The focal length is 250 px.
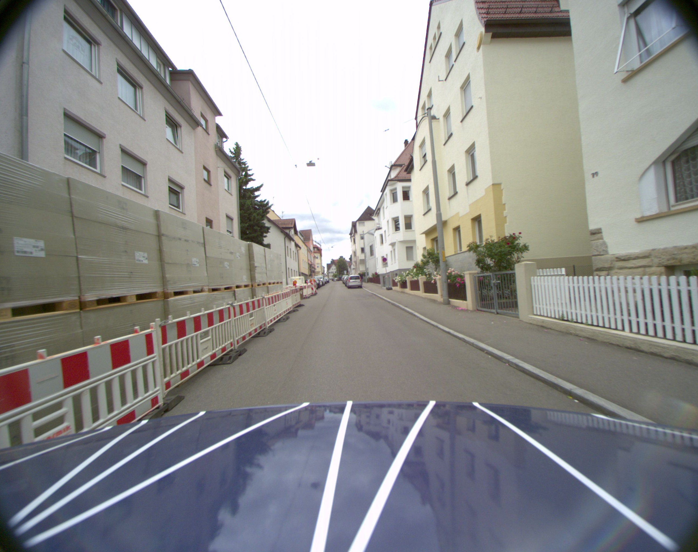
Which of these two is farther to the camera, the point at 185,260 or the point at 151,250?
the point at 185,260

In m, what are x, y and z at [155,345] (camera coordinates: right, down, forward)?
(-2.56, 0.87, 3.22)

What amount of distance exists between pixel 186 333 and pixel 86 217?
6.32ft

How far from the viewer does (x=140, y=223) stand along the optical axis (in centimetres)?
342

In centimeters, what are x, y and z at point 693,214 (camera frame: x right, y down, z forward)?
(620, -115, 443)

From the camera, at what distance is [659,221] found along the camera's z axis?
192 inches

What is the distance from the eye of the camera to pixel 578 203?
33.4 ft

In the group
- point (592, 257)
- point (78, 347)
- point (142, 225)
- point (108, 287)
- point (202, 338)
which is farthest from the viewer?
point (592, 257)

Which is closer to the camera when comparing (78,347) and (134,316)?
(78,347)

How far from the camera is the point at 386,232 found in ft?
104

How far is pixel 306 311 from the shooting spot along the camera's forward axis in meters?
12.1

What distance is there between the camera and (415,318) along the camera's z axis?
869 centimetres

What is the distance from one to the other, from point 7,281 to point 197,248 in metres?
2.82

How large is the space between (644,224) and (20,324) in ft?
31.3

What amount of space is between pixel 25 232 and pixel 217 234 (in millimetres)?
13025

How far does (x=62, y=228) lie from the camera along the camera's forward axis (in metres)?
2.40

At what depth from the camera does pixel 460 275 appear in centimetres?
1320

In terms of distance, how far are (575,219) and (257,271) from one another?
1272 cm

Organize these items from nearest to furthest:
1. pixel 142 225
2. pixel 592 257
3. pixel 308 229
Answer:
pixel 142 225 < pixel 592 257 < pixel 308 229

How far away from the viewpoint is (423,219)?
56.4 ft

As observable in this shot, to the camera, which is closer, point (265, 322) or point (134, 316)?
point (134, 316)

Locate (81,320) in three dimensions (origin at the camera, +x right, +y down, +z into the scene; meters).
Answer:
(-2.75, 0.43, 2.51)

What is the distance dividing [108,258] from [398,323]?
7317 mm
